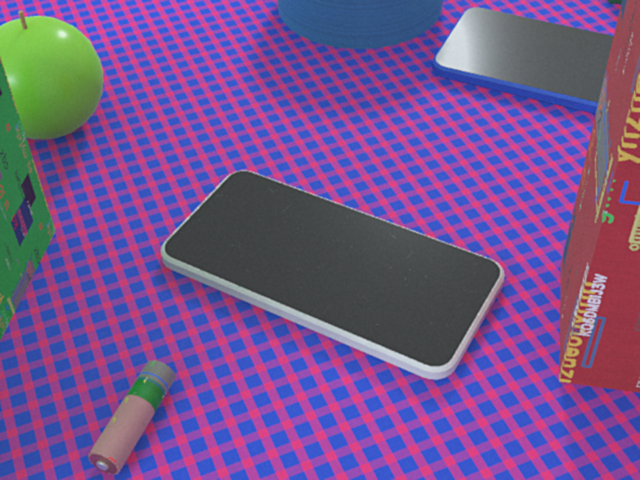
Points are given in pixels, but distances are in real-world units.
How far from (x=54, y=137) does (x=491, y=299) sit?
0.26 m

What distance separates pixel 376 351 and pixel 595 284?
103 mm

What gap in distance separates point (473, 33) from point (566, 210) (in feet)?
0.53

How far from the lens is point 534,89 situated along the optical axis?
1.789 ft

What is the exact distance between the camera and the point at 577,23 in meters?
0.61

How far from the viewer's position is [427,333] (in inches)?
16.37

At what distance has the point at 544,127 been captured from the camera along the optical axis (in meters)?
0.53

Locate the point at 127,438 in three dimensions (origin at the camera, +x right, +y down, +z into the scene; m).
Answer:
(-0.078, 0.081, 0.376)

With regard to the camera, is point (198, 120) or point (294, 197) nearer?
point (294, 197)

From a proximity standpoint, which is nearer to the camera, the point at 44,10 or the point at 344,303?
the point at 344,303

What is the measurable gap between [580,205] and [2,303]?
0.872 ft

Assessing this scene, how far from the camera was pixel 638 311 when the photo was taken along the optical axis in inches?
14.35

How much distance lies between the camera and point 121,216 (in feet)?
1.60

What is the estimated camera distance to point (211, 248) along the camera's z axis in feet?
1.50

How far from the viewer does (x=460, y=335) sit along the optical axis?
1.360 ft

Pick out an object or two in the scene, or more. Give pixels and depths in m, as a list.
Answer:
- battery (131, 417): 0.381 m

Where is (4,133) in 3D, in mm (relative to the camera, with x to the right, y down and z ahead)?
(-141, -48, 414)

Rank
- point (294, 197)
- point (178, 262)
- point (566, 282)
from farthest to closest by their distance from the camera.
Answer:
point (294, 197) → point (178, 262) → point (566, 282)
